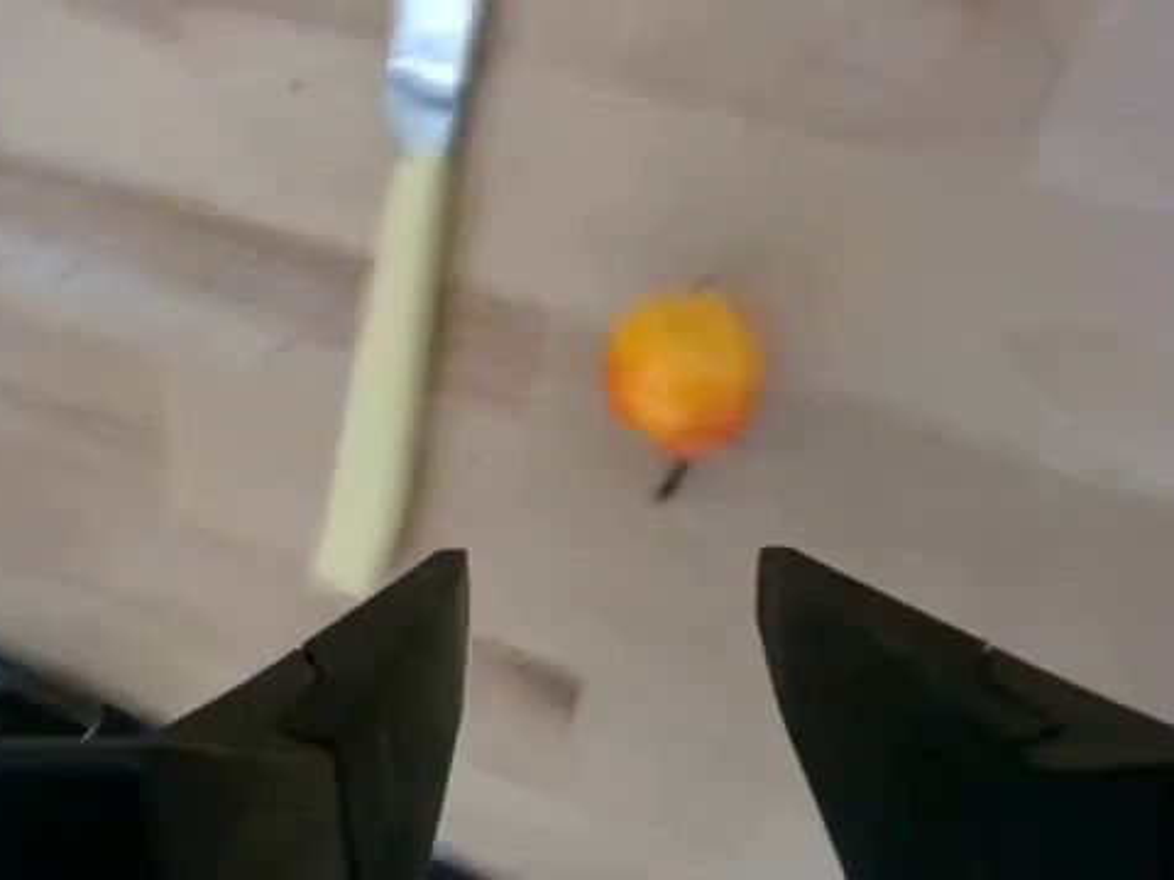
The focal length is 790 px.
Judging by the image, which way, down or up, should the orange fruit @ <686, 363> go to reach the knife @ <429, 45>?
up
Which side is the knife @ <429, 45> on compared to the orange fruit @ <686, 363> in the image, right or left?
left
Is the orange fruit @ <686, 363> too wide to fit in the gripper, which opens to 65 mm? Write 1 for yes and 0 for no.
0
